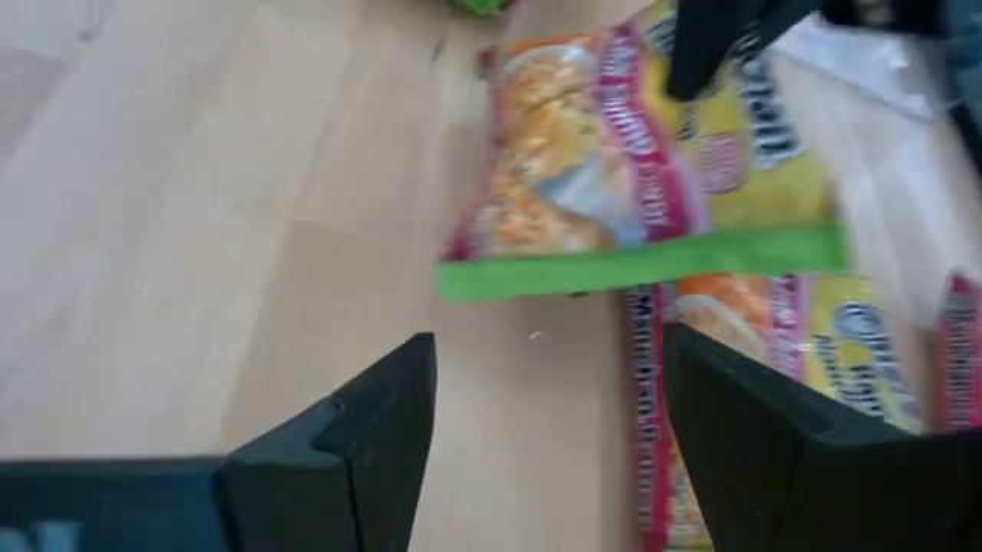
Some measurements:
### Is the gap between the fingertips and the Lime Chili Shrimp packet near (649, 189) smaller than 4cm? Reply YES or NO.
NO.

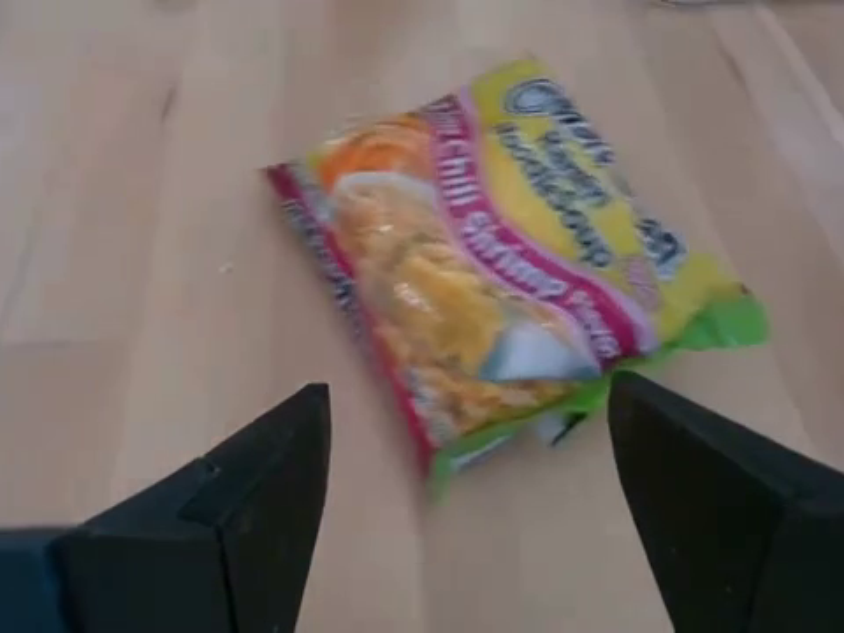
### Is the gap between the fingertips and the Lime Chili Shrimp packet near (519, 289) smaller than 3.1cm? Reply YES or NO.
NO.

